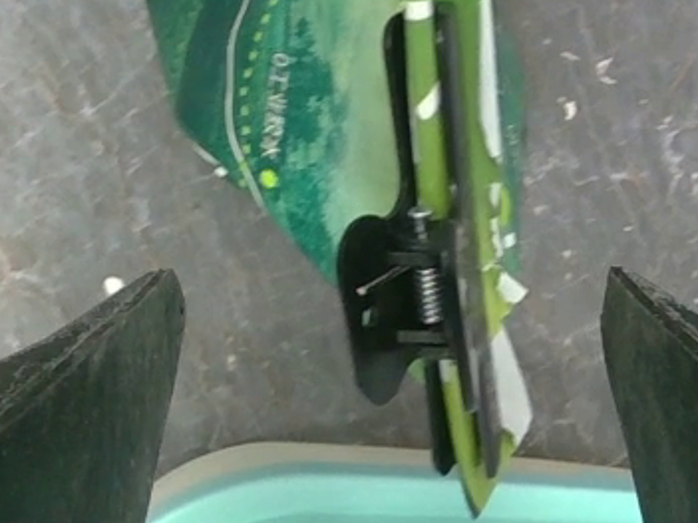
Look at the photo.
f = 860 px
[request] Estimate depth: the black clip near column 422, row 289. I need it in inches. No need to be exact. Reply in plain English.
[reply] The black clip near column 422, row 289 is at a depth of 6 inches.
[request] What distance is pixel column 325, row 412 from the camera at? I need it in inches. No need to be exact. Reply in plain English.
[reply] The camera depth at pixel column 325, row 412 is 14 inches.
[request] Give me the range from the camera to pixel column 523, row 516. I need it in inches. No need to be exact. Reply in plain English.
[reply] The depth of pixel column 523, row 516 is 11 inches.
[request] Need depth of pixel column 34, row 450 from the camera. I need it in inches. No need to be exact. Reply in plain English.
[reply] In camera coordinates, pixel column 34, row 450 has a depth of 4 inches.
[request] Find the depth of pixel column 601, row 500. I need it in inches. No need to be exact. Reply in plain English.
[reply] Pixel column 601, row 500 has a depth from the camera of 12 inches.
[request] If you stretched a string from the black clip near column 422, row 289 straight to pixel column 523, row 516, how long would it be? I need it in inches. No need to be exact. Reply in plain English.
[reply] Measured in 3D, the distance from the black clip near column 422, row 289 to pixel column 523, row 516 is 6 inches.
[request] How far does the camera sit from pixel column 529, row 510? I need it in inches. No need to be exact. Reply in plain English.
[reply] The camera is separated from pixel column 529, row 510 by 11 inches.
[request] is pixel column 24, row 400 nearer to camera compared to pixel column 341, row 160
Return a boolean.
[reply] True
